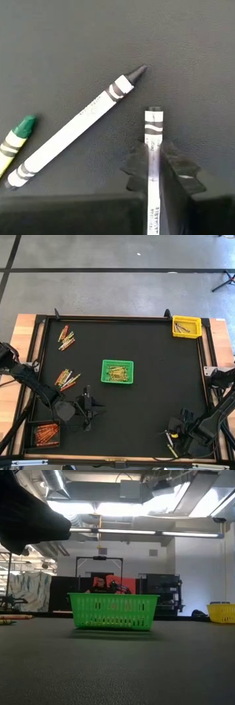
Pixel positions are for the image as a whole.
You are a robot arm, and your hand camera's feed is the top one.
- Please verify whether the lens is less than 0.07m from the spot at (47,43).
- no
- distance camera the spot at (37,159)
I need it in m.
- Somewhere near 0.108m.
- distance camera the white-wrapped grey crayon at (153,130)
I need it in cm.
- Estimated at 10.1cm.
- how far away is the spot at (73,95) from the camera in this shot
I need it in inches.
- About 4.4in from the camera.
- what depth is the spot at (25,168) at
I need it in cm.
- Looks like 11.0cm.
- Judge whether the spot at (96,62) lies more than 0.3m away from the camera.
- no
